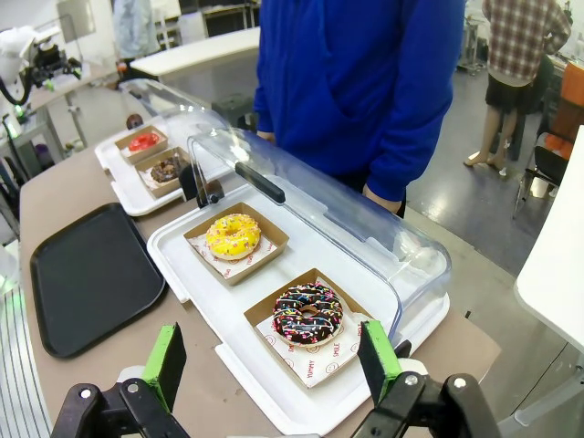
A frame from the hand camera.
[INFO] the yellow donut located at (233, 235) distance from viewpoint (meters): 0.550
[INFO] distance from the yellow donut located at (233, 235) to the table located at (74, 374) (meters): 0.355
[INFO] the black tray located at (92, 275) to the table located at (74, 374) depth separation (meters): 0.150
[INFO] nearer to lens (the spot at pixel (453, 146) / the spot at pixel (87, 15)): spot at pixel (453, 146)
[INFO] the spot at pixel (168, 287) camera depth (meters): 0.519
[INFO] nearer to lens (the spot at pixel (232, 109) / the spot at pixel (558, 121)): spot at pixel (558, 121)
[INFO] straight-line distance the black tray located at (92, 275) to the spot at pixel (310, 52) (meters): 0.557
